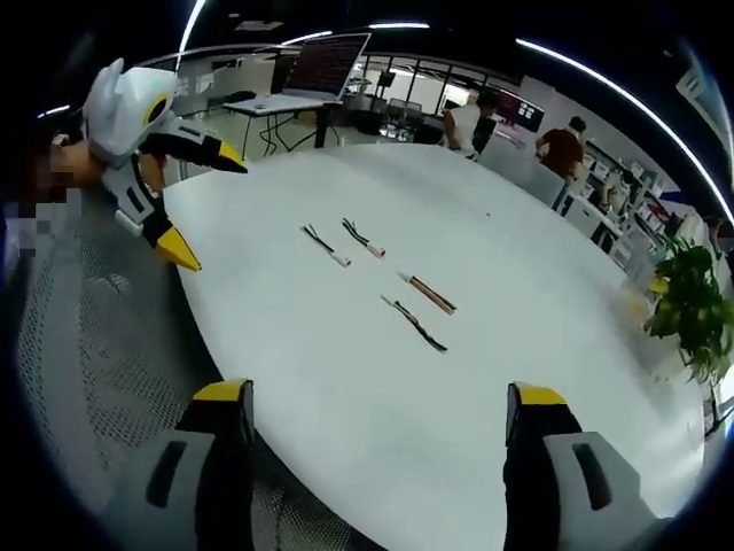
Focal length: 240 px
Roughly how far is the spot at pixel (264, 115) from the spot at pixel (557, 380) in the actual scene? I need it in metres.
roughly 0.734 m
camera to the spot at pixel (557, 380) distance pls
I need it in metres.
roughly 0.227 m
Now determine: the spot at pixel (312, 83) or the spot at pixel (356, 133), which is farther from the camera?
the spot at pixel (356, 133)
